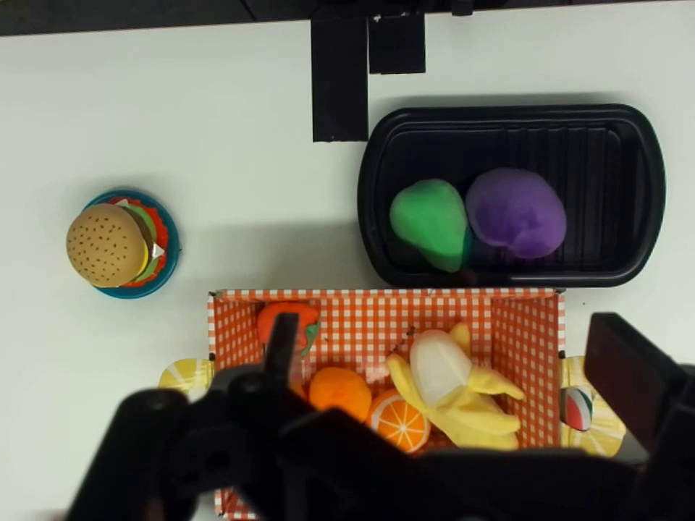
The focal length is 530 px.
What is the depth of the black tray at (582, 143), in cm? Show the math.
Real size ≈ 25.9 cm
Opposite edges: (357, 199), (664, 194)
Size in the image = sqrt((664 - 357)^2 + (199 - 194)^2) = 307 px
Depth = focal length * real size / size in the image = 530 * 25.9 / 307 = 44.7 cm
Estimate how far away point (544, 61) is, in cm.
47.0
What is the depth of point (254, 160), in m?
0.486
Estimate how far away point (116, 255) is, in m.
0.434
